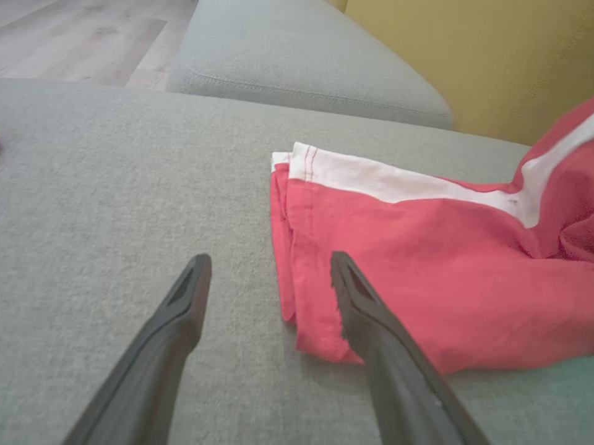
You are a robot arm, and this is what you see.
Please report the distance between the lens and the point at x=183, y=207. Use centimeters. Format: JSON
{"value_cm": 18.7}
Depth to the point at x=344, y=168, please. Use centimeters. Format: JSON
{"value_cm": 22.7}
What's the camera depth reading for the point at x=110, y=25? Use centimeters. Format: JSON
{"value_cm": 161.7}
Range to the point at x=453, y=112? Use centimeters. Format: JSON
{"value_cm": 68.9}
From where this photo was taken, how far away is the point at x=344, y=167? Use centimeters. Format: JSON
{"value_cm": 22.7}
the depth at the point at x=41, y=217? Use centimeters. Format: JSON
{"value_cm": 15.8}
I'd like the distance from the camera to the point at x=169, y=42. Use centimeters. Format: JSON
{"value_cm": 157.7}
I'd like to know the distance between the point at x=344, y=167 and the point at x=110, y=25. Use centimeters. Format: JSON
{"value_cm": 206.4}
